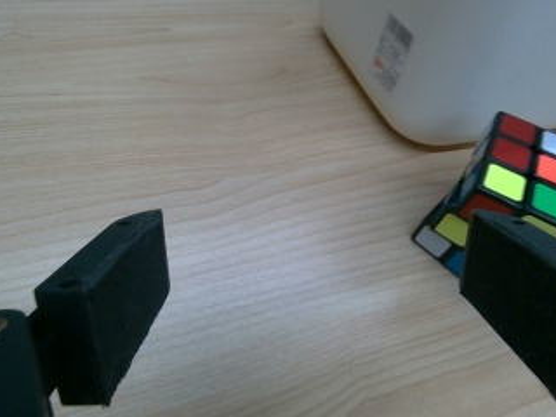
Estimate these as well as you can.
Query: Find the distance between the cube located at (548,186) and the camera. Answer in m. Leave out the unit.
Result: 0.15
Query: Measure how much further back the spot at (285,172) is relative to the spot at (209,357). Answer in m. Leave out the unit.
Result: 0.06
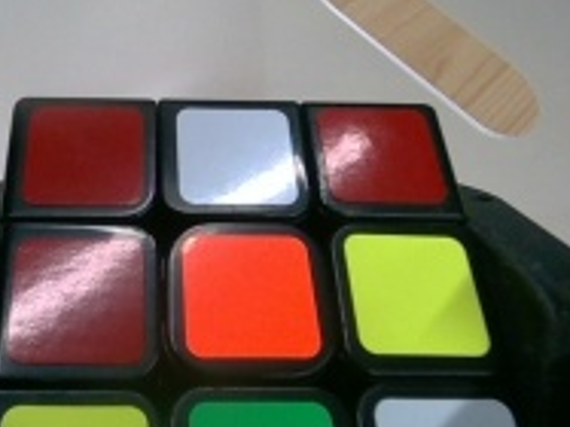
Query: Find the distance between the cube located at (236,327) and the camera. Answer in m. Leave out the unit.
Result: 0.08
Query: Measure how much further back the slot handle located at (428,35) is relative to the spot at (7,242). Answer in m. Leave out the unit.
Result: 0.27
